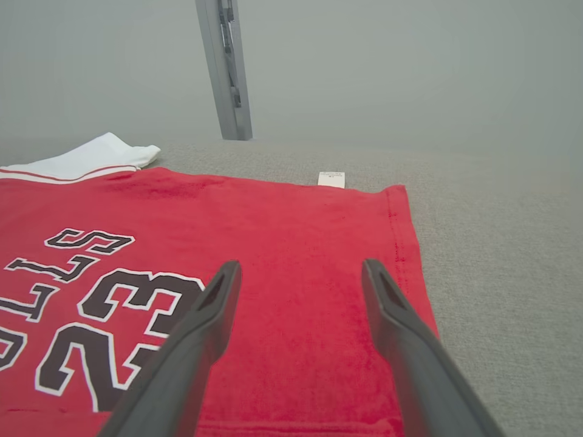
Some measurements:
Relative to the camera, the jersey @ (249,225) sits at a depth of 24 cm.
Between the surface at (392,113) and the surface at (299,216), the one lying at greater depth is the surface at (392,113).
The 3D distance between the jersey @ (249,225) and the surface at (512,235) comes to 21 cm.
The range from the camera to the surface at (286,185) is 28 cm.
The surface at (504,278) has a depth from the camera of 20 cm.
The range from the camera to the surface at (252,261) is 21 cm.
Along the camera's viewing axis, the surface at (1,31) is 63 cm out.
